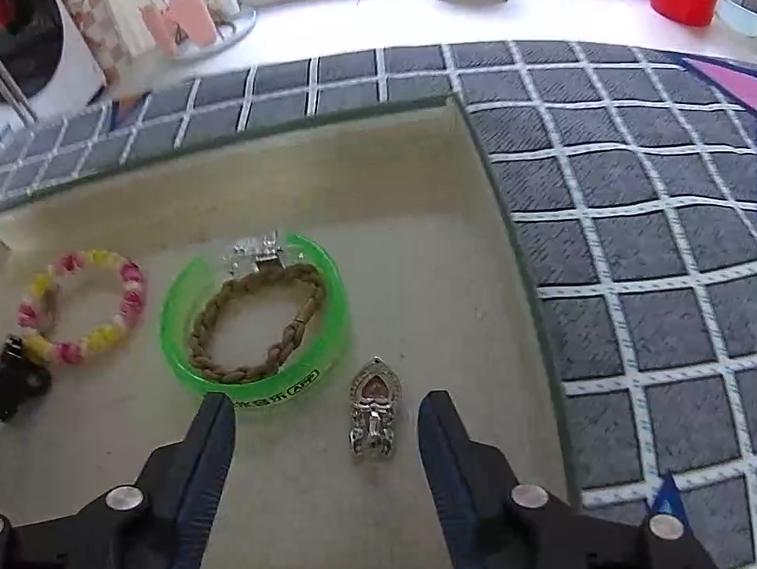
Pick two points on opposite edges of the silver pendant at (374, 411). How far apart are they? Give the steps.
Physical span ≈ 3.2 cm
Opposite edges: (374, 452), (375, 358)
Span in the image = sqrt((375 - 374)^2 + (452 - 358)^2) = 94 px
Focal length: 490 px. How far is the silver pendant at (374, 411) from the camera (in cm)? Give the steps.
Distance from the camera = focal length * physical span / span in the image = 490 * 3.2 / 94 = 16.7 cm
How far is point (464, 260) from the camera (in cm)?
18.7
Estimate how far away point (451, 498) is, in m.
0.080
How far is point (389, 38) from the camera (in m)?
1.348
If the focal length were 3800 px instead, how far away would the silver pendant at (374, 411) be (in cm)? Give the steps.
Distance from the camera = focal length * physical span / span in the image = 3800 * 3.2 / 94 = 129.4 cm
